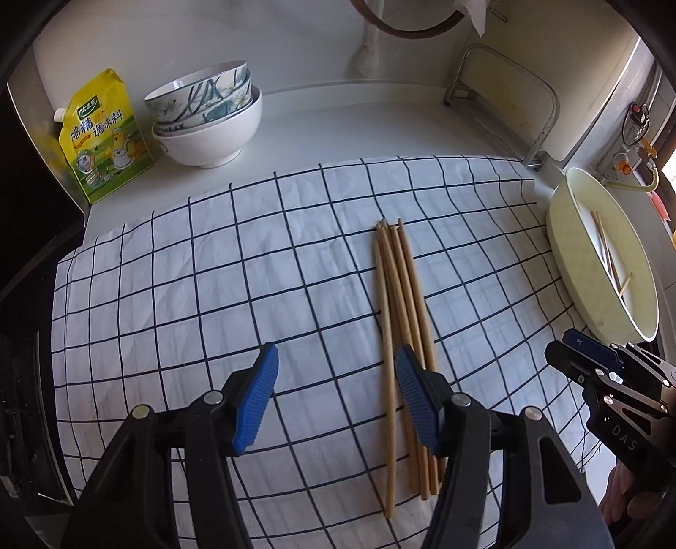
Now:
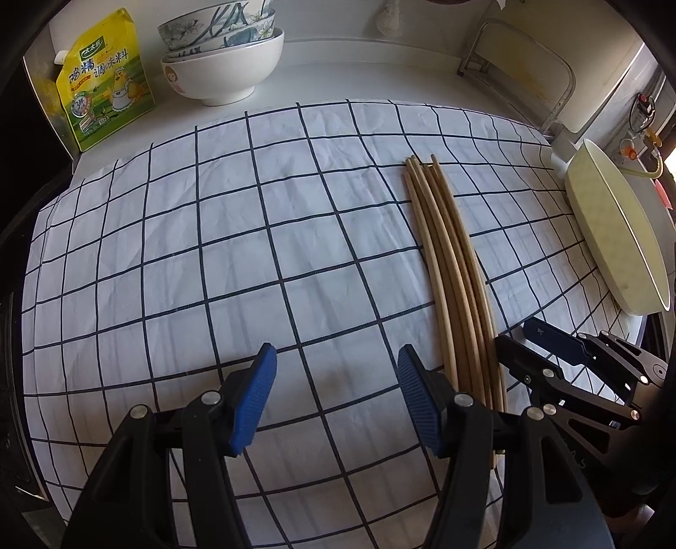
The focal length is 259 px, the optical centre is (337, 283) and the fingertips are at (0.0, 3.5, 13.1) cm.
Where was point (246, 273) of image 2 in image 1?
[234, 339]
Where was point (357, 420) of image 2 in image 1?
[316, 450]
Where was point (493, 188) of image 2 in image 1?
[460, 241]
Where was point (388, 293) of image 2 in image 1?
[343, 356]
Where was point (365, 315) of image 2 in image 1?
[323, 373]
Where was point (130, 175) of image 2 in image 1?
[137, 242]
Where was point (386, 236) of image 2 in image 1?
[345, 306]
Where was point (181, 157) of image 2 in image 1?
[178, 229]
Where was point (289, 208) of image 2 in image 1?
[266, 283]
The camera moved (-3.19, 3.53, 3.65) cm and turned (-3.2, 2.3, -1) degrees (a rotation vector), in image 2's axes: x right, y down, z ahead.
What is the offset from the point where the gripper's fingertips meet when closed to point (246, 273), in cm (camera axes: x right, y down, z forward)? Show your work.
In image 1: (234, 339)
Lens distortion: too large to triangulate
Estimated depth ≈ 13.8 cm
Right of the camera ≈ -5.1 cm
Down from the camera ≈ -0.6 cm
From the fingertips = (right, down, depth) - fingertips = (-5.1, -0.6, 13.8) - (0.0, 3.5, 13.1) = (-5.1, -4.1, 0.7) cm
Between the fingers? no
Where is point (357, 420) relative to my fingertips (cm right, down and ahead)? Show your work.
In image 1: (316, 450)
Lens distortion: too large to triangulate
Estimated depth ≈ 11.6 cm
Right of the camera ≈ 1.0 cm
Down from the camera ≈ 6.8 cm
From the fingertips = (right, down, depth) - fingertips = (1.0, 6.8, 11.6) - (0.0, 3.5, 13.1) = (1.0, 3.3, -1.5) cm
Between the fingers? no
